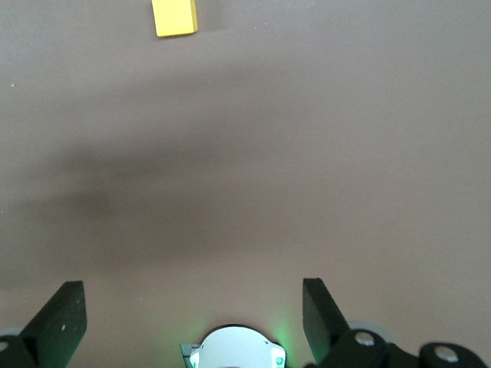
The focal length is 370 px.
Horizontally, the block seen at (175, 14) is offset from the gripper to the left.
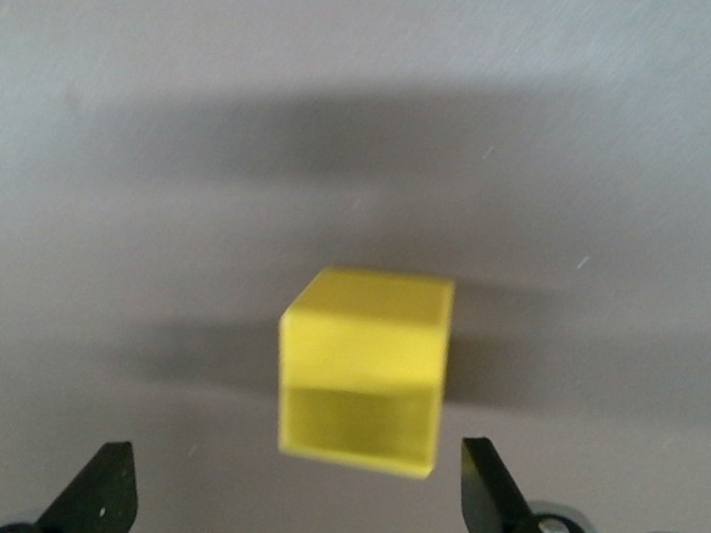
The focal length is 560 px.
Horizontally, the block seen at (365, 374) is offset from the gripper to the right.
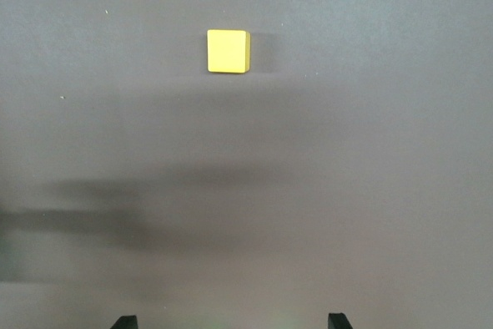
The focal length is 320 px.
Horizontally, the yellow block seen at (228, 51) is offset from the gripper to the left.
